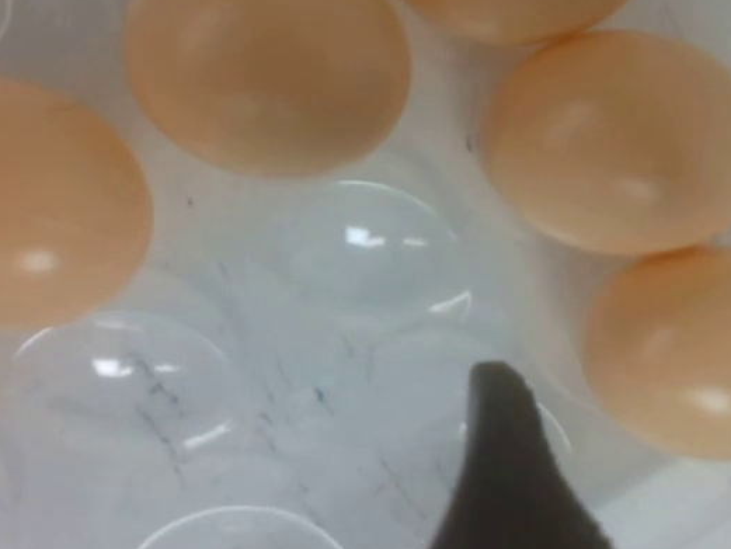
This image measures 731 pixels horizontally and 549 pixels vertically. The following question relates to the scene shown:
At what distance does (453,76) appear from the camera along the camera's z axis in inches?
7.00

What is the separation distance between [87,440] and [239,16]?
95 millimetres

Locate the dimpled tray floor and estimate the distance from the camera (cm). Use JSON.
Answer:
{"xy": [330, 253], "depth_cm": 18.2}

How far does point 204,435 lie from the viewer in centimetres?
18.2

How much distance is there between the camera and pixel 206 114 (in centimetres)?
14.2

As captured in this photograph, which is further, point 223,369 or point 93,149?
point 223,369

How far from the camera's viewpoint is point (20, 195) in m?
0.135

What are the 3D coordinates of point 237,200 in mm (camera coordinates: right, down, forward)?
(-27, -16, 177)

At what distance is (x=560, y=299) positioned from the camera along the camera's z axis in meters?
0.190

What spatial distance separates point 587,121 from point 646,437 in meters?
0.063

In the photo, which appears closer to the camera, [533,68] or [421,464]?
[533,68]

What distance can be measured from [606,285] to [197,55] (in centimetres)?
9.1

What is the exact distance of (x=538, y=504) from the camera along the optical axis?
0.078 metres

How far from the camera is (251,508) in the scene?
0.610 feet

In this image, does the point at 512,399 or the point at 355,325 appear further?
the point at 355,325

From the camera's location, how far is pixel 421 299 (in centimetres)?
18.6

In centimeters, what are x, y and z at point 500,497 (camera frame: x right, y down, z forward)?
(1.2, 2.1, 7.9)

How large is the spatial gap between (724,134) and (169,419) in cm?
12.2
